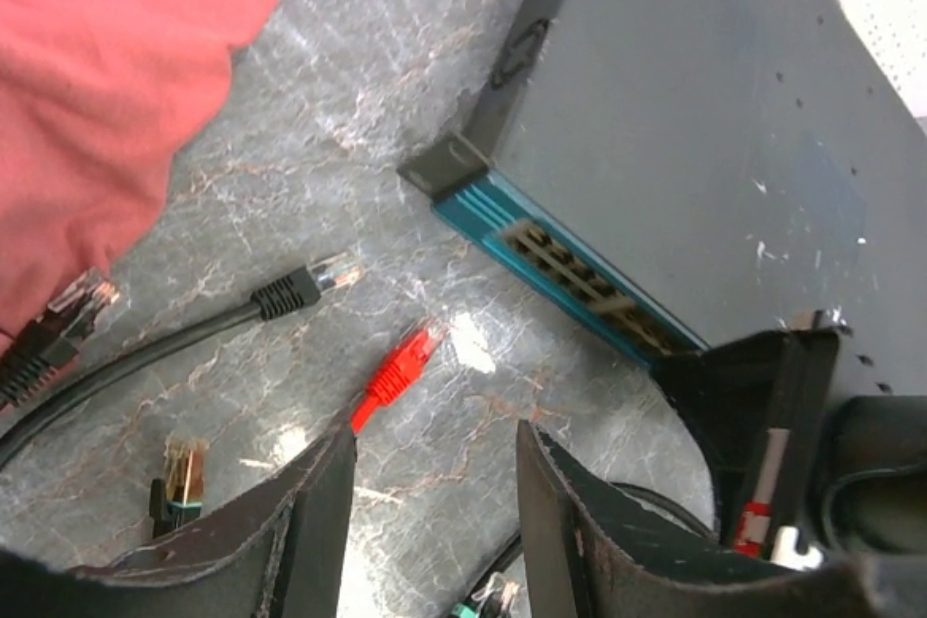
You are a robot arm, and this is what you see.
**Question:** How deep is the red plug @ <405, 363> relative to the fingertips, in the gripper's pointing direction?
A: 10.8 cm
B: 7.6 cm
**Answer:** B

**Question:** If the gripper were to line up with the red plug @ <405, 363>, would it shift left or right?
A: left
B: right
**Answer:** A

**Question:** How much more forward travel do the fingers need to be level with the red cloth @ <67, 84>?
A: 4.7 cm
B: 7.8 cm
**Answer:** B

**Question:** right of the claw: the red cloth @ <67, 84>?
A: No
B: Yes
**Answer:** A

